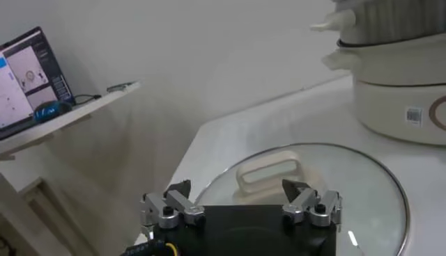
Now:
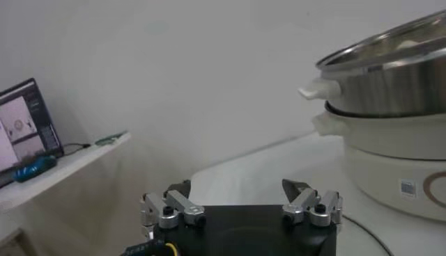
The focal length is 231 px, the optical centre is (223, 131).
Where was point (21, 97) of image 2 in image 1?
[29, 47]
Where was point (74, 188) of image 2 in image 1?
[88, 141]
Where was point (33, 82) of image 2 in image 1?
[40, 31]
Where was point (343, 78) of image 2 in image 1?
[360, 4]
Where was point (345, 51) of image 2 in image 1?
out of view
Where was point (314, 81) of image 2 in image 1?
[328, 15]
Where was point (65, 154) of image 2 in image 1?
[77, 103]
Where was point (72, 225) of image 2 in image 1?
[87, 175]
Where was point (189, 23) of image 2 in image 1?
out of view
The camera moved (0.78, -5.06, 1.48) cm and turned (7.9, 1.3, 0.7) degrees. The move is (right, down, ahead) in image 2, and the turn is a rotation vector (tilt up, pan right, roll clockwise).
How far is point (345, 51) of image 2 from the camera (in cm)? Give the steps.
Match in image 1: out of view, so can't triangulate
Depth: about 42.8 cm
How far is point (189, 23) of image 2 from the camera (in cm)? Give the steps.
Match in image 1: out of view, so can't triangulate
Depth: about 65.6 cm
